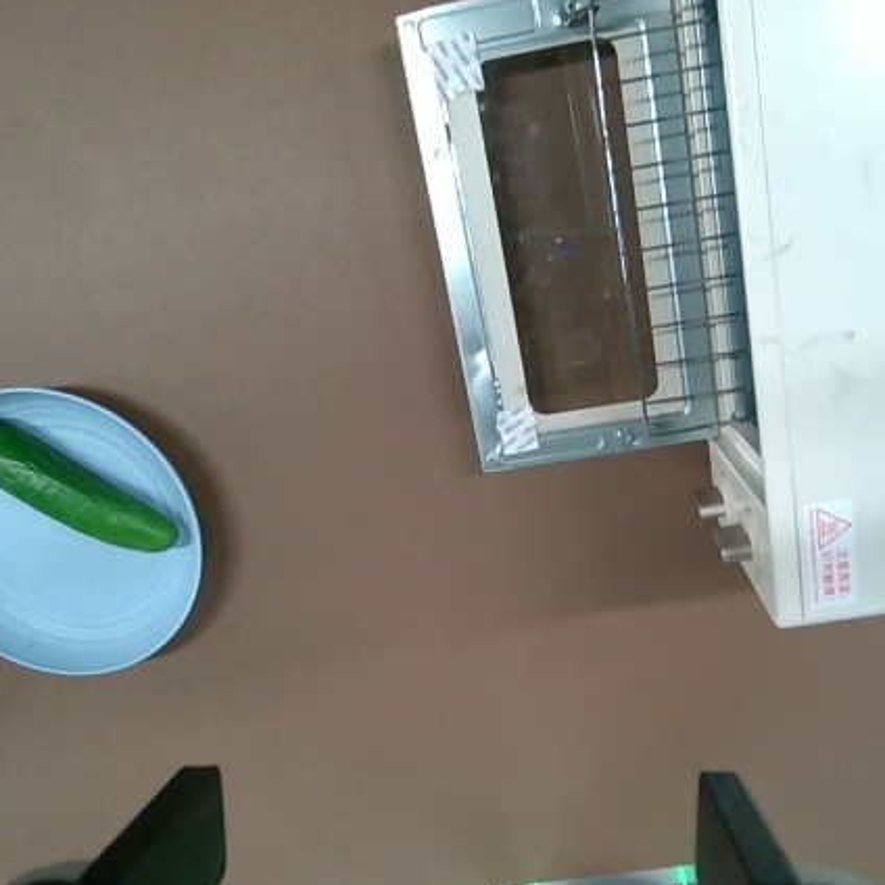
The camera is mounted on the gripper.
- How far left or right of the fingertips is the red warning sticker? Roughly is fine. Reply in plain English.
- Should be 154 mm to the right.
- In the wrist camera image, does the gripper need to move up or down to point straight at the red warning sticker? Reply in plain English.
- Up in the wrist-cam view.
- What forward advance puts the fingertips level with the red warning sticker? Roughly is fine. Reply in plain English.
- Looks like 233 mm.
